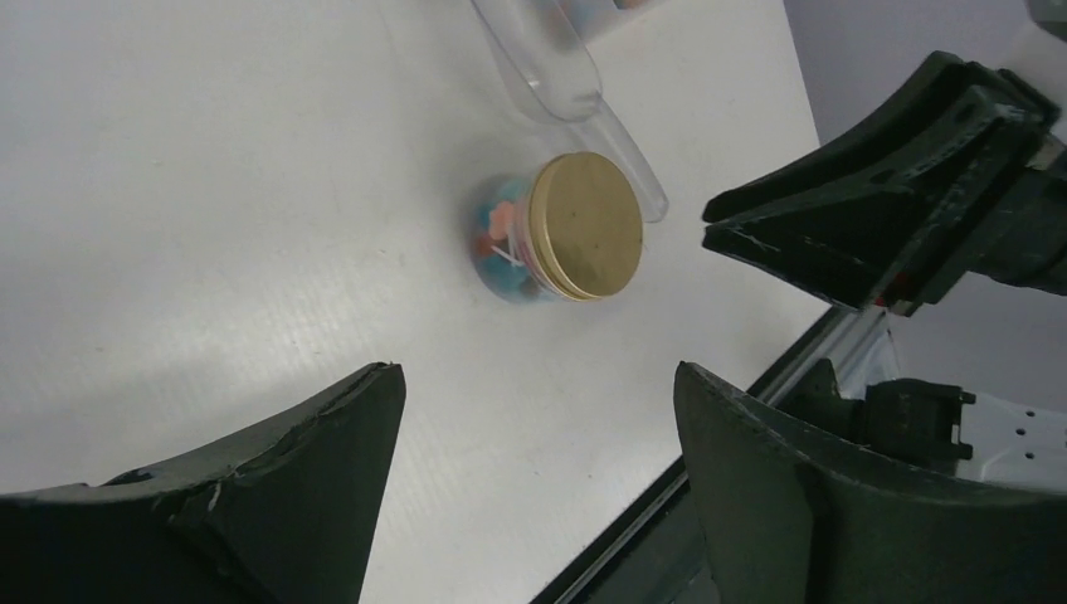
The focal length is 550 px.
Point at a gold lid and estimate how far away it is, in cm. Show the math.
Position in the image: (586, 227)
Edge pixels: (586, 152), (586, 298)
Span in the image = 298 - 152 = 146 px
Actual span ~ 8.4 cm
Depth = focal length * actual span / span in the image = 550 * 8.4 / 146 = 31.6 cm
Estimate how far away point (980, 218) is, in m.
0.212
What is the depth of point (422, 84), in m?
0.328
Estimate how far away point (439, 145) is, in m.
0.332
